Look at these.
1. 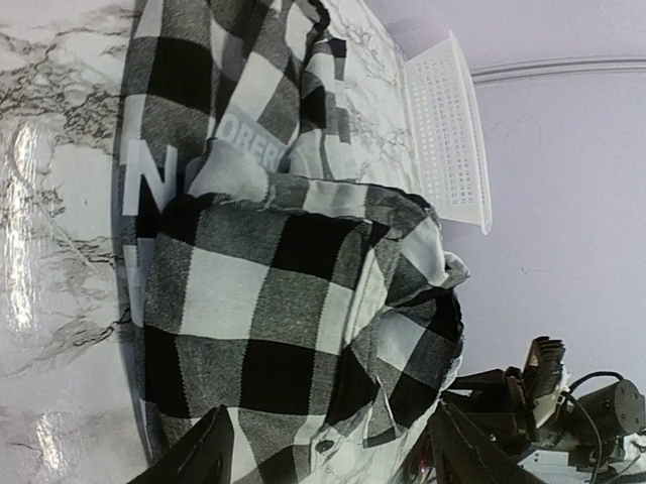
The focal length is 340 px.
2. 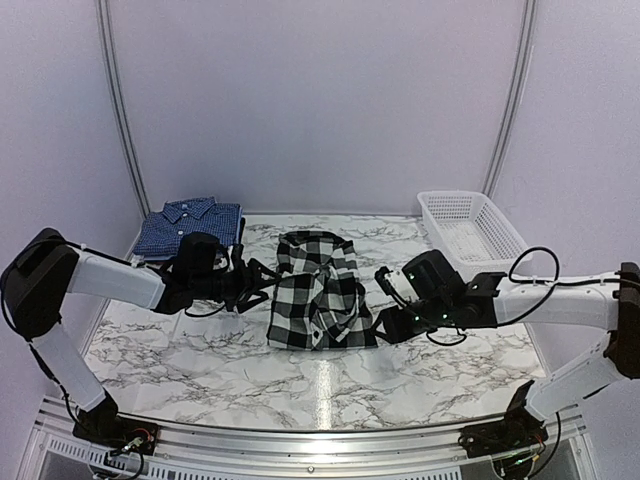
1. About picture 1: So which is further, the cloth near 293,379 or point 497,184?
point 497,184
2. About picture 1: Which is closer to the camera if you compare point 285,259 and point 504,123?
point 285,259
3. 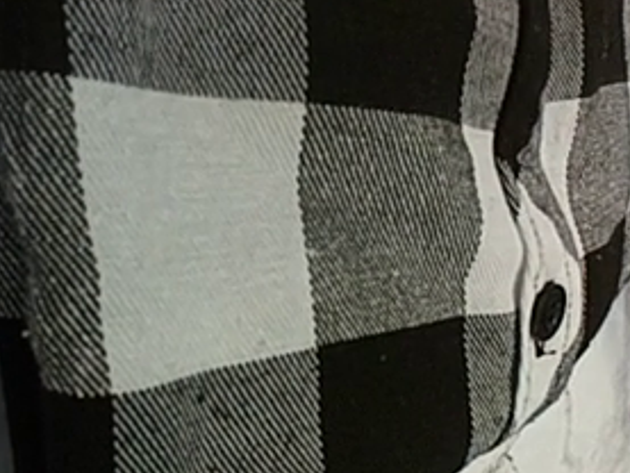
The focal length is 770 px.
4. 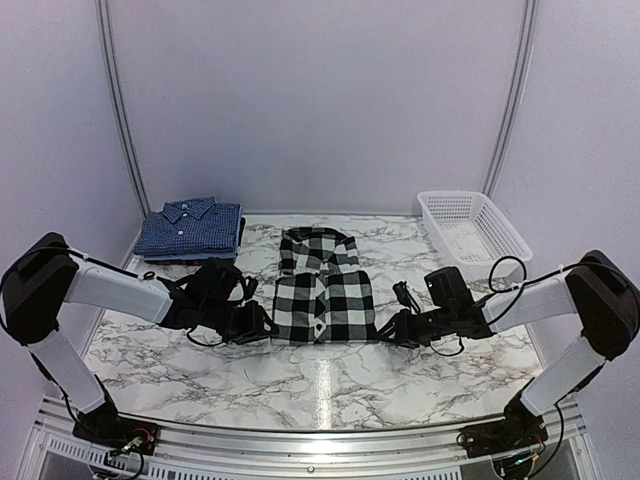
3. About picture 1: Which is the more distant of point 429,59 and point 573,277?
point 573,277
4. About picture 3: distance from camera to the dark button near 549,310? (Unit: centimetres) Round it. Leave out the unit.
16
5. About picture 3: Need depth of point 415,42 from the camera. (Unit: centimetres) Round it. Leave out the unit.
13
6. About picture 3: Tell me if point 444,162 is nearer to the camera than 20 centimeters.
yes
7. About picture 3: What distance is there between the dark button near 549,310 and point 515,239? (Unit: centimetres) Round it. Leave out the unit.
2
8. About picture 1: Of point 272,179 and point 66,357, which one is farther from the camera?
point 272,179
